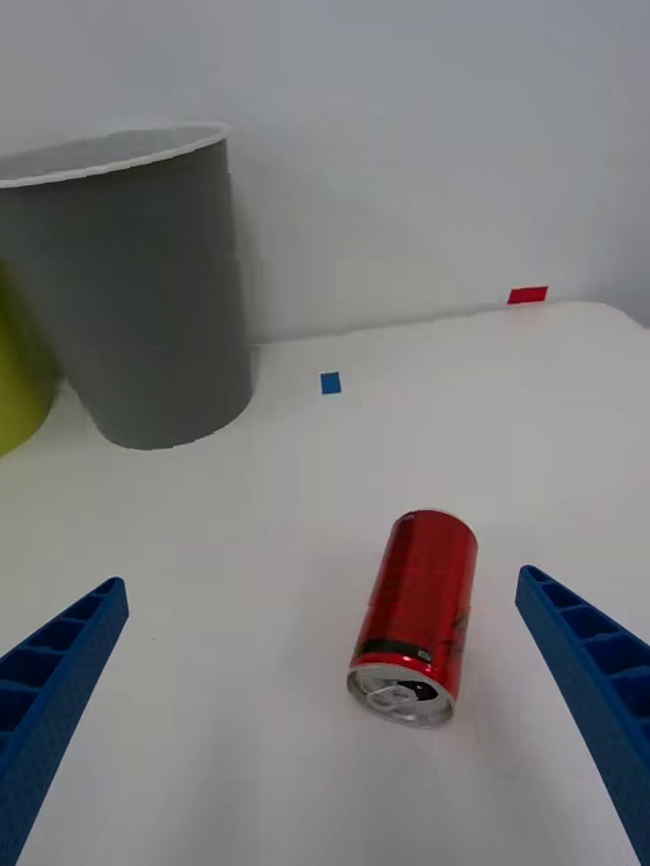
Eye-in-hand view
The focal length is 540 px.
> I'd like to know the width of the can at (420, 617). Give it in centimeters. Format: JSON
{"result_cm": 5.0}
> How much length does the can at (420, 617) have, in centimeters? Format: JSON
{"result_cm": 11.1}
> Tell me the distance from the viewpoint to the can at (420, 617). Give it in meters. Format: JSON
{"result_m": 0.254}
